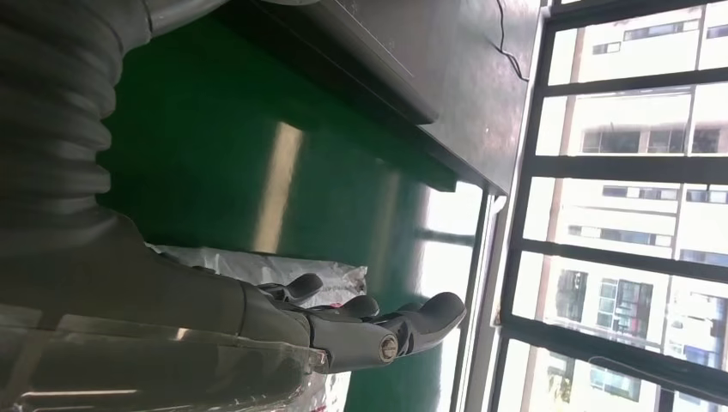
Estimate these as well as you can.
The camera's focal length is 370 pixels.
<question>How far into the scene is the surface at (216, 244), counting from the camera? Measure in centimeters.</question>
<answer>30.0 cm</answer>
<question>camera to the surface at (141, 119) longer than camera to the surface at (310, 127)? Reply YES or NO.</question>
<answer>NO</answer>
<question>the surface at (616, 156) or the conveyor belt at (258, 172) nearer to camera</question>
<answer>the conveyor belt at (258, 172)</answer>
